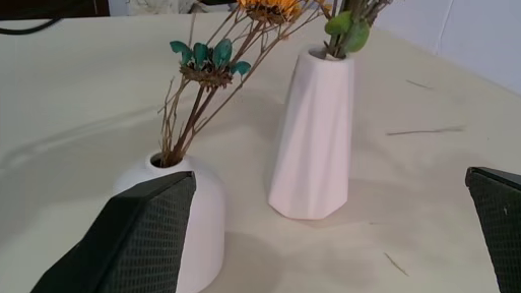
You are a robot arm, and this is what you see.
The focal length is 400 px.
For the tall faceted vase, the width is 2.3in.
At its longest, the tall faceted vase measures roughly 5.7in.
